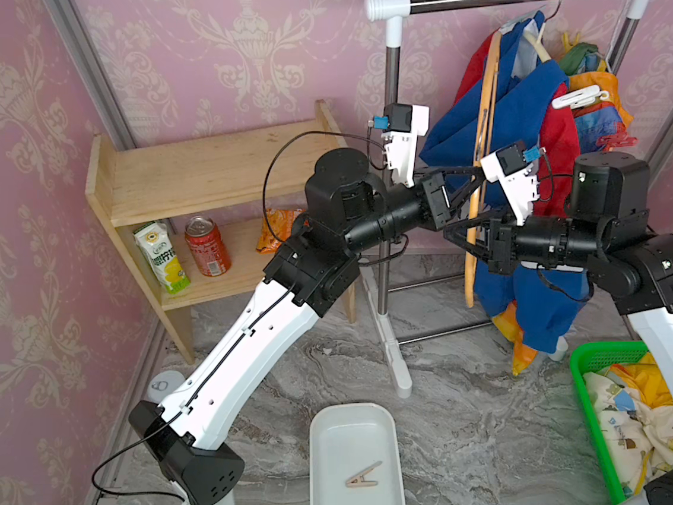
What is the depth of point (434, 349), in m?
1.03
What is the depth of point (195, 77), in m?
0.89
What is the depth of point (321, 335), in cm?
105.8
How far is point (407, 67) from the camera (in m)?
0.87
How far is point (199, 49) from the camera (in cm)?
85.0
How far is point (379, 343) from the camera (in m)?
1.03
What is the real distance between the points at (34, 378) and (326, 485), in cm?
54.6
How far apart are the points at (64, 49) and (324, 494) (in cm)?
95.5
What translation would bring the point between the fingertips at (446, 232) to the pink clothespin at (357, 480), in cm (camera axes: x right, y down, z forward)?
-12.6, 43.7, 23.7
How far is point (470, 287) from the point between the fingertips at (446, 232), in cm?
9.0
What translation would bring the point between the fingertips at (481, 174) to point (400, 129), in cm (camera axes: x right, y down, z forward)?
-10.6, -3.5, -5.8
